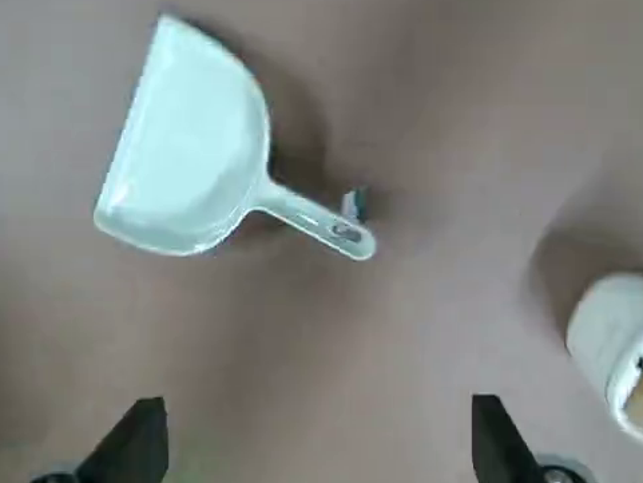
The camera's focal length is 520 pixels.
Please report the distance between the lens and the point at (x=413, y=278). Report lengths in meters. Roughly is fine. 0.57 meters
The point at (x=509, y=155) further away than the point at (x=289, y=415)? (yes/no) no
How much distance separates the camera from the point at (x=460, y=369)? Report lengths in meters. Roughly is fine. 0.60 meters
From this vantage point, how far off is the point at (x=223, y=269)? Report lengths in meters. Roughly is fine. 0.59 meters
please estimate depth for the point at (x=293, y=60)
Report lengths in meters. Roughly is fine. 0.53 meters
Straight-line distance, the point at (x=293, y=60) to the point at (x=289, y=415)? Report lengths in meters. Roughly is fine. 0.41 meters
